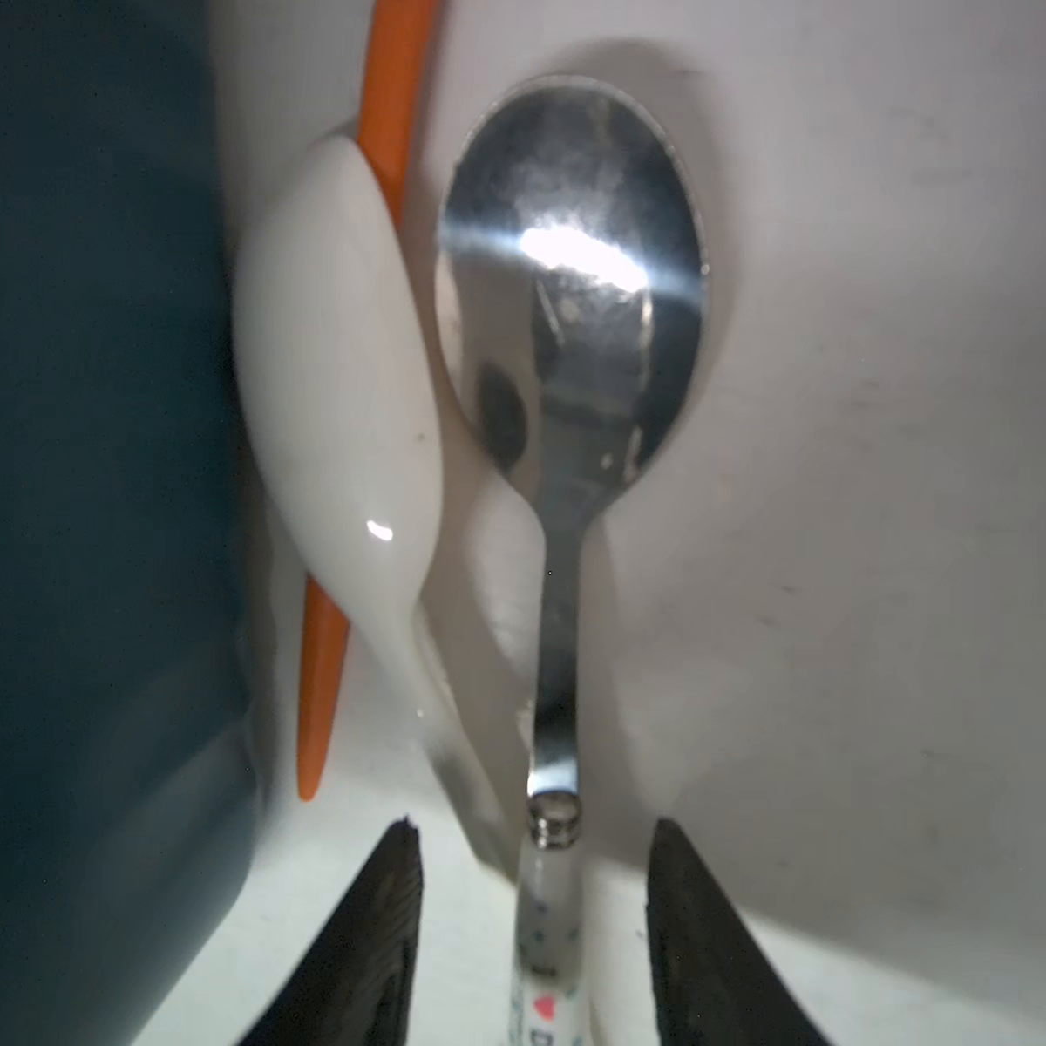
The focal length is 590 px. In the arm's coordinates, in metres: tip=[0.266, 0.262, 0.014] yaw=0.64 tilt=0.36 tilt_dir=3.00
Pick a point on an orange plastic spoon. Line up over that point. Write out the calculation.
Orange plastic spoon: pixel (395, 91)
Going straight down, the gripper lands at: (517, 856)
Offset right in the image: about -0.016 m
Offset up in the image: about 0.104 m
Image right, in the arm's axes = (cos(yaw), sin(yaw)) = (cos(0.64), sin(0.64)) = (0.802, 0.597)
Image up, in the arm's axes = (-sin(yaw), cos(yaw)) = (-0.597, 0.802)
Move = offset right * image right + offset up * image up = -0.016 * (0.802, 0.597) + 0.104 * (-0.597, 0.802) = (-0.075, 0.074) m
Goal = tip + move = (0.266, 0.262) + (-0.075, 0.074) = (0.191, 0.336) m
Length of the move = sqrt((-0.075)^2 + 0.074^2) = 0.105 m
Lined up already (within 0.02 m)? 0.105 >= 0.02, so no
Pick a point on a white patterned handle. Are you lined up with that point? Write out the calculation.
White patterned handle: pixel (550, 925)
Going straight down, the gripper lands at: (517, 856)
Offset right in the image: about 0.006 m
Offset up in the image: about -0.007 m
Image right, in the arm's axes = (cos(yaw), sin(yaw)) = (cos(0.64), sin(0.64)) = (0.802, 0.597)
Image up, in the arm's axes = (-sin(yaw), cos(yaw)) = (-0.597, 0.802)
Move = offset right * image right + offset up * image up = 0.006 * (0.802, 0.597) + (-0.007) * (-0.597, 0.802) = (0.009, -0.002) m
Goal = tip + move = (0.266, 0.262) + (0.009, -0.002) = (0.275, 0.260) m
Length of the move = sqrt(0.009^2 + (-0.002)^2) = 0.009 m
Lined up (within 0.02 m)? 0.009 < 0.02, so yes
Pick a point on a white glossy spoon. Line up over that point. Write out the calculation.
White glossy spoon: pixel (339, 389)
Going straight down, the gripper lands at: (517, 856)
Offset right in the image: about -0.021 m
Offset up in the image: about 0.069 m
Image right, in the arm's axes = (cos(yaw), sin(yaw)) = (cos(0.64), sin(0.64)) = (0.802, 0.597)
Image up, in the arm's axes = (-sin(yaw), cos(yaw)) = (-0.597, 0.802)
Move = offset right * image right + offset up * image up = -0.021 * (0.802, 0.597) + 0.069 * (-0.597, 0.802) = (-0.058, 0.043) m
Goal = tip + move = (0.266, 0.262) + (-0.058, 0.043) = (0.208, 0.305) m
Length of the move = sqrt((-0.058)^2 + 0.043^2) = 0.072 m
Lined up already (within 0.02 m)? 0.072 >= 0.02, so no
